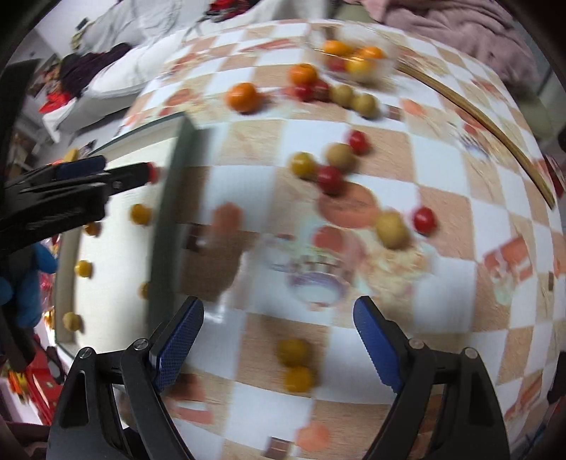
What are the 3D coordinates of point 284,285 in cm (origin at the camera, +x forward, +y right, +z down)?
(16.4, 0.5, 3.3)

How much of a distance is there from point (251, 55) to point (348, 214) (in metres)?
0.32

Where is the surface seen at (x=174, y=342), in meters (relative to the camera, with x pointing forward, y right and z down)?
(0.075, -0.042, 0.041)

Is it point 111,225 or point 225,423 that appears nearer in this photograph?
point 225,423

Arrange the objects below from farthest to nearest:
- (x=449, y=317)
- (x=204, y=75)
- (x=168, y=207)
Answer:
(x=204, y=75), (x=168, y=207), (x=449, y=317)

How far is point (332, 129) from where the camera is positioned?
0.19m

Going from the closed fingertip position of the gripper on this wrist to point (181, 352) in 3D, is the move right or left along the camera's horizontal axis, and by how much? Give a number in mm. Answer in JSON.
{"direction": "left", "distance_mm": 43}

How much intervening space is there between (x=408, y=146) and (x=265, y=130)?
0.15 m

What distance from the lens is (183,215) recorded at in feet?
0.65

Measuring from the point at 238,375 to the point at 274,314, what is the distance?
2.41 inches

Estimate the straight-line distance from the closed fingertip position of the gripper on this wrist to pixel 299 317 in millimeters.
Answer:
37

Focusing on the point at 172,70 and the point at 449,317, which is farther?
the point at 172,70

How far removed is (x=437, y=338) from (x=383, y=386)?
0.06 m

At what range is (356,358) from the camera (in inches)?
5.48

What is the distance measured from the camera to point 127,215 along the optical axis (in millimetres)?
207

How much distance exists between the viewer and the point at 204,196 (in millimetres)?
197

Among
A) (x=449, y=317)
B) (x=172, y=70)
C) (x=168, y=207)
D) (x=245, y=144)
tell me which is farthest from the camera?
(x=172, y=70)

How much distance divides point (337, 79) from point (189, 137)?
19.6 centimetres

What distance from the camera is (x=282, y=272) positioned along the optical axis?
166 millimetres

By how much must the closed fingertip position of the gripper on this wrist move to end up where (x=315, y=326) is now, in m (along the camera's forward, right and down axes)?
(0.023, 0.026, 0.026)

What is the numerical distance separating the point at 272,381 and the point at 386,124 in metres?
0.27

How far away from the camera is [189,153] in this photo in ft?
0.70

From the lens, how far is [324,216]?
0.563ft

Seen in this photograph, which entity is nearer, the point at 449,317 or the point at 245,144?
the point at 449,317

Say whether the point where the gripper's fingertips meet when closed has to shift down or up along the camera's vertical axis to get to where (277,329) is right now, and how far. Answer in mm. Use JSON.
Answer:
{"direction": "down", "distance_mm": 30}

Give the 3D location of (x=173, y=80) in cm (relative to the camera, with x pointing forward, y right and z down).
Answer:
(28.5, -19.4, -29.9)

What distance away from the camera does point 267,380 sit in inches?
5.75
